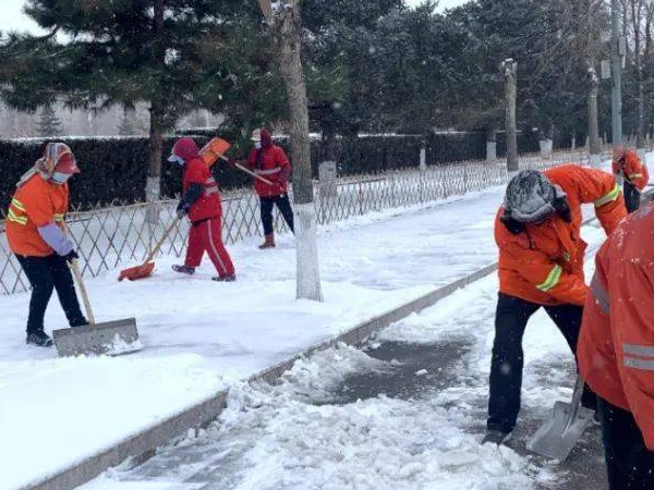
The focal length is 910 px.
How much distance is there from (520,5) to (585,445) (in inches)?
1172

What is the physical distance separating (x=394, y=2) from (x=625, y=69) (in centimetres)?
1535

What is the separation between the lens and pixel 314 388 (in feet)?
20.2

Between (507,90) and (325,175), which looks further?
(507,90)

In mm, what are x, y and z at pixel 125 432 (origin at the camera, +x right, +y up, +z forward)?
(-1065, -997, 4809)

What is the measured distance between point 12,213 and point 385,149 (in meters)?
24.7

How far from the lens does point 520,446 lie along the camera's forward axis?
15.9 ft

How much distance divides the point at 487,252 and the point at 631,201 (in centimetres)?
271

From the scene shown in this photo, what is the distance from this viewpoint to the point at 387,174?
20.6 metres

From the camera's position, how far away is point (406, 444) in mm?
4845

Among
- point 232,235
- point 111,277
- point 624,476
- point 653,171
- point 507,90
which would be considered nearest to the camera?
point 624,476

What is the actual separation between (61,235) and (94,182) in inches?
464

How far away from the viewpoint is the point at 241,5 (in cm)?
1599

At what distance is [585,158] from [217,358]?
3099 cm

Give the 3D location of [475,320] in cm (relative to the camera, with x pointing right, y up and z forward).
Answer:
(137, -70, 838)

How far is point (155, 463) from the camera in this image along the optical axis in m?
4.82

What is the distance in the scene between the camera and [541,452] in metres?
4.70

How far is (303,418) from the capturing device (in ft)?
17.6

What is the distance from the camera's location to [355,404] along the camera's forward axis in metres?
5.61

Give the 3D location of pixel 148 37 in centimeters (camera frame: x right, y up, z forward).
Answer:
(-295, 343, 1525)

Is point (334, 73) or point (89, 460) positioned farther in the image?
point (334, 73)

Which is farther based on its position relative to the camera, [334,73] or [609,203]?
[334,73]

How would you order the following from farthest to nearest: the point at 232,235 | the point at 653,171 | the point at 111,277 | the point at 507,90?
1. the point at 653,171
2. the point at 507,90
3. the point at 232,235
4. the point at 111,277
